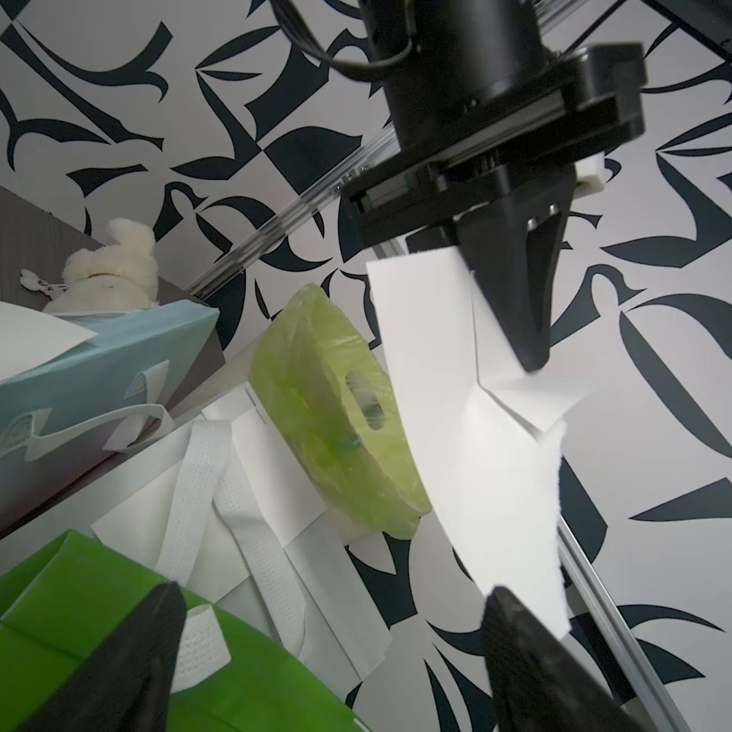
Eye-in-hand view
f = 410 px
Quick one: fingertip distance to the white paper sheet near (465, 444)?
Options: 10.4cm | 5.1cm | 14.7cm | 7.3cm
7.3cm
